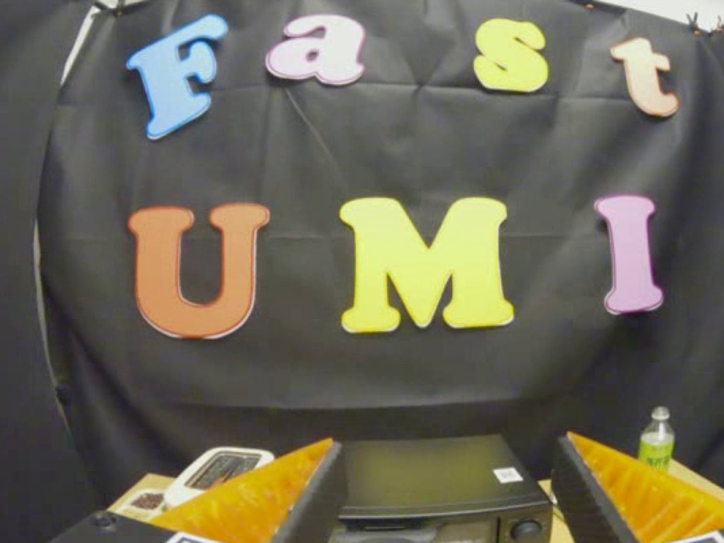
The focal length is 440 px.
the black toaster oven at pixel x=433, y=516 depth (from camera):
40 centimeters
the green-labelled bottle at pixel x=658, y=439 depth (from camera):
54 centimeters
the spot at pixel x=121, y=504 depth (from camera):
64 centimeters
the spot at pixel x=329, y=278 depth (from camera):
88 centimeters
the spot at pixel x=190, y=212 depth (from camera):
91 centimeters
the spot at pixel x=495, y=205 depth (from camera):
92 centimeters
